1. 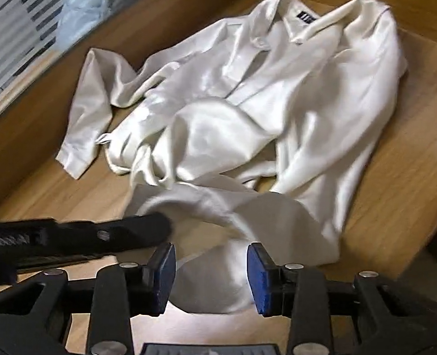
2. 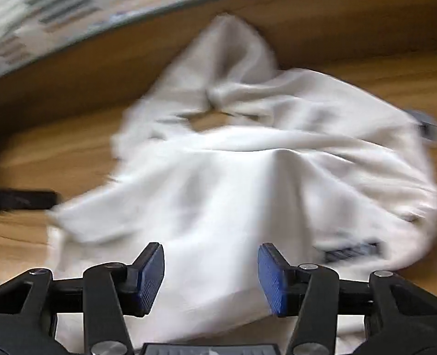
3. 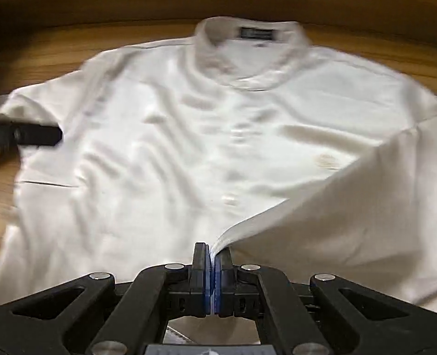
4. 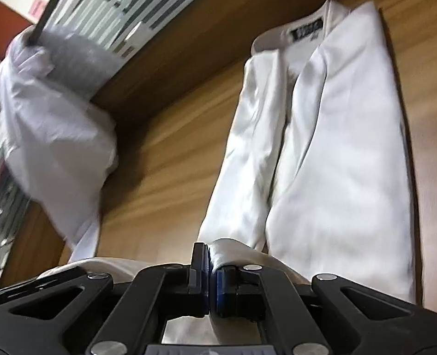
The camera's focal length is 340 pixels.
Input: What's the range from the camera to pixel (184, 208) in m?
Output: 0.500 metres
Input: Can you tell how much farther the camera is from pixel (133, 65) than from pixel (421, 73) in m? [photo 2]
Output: 0.129 metres
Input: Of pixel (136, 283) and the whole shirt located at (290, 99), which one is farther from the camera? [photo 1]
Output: the whole shirt located at (290, 99)
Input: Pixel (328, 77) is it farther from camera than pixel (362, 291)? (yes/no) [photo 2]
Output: yes
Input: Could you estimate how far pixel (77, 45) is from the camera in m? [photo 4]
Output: 0.685 metres
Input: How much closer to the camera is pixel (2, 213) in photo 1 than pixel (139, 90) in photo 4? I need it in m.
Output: 0.131 metres
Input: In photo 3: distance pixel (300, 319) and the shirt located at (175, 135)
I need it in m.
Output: 0.372 metres
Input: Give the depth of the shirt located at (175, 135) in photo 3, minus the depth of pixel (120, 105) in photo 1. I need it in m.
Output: -0.194 metres
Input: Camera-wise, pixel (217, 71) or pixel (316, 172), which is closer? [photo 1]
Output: pixel (316, 172)
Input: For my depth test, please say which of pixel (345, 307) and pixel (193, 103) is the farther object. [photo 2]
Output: pixel (193, 103)
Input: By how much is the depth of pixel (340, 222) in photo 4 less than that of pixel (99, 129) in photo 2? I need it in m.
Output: 0.251 metres
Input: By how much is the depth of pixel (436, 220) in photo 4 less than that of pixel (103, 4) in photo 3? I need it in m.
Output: 0.306 metres
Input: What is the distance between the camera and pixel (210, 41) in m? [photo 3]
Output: 0.478 metres
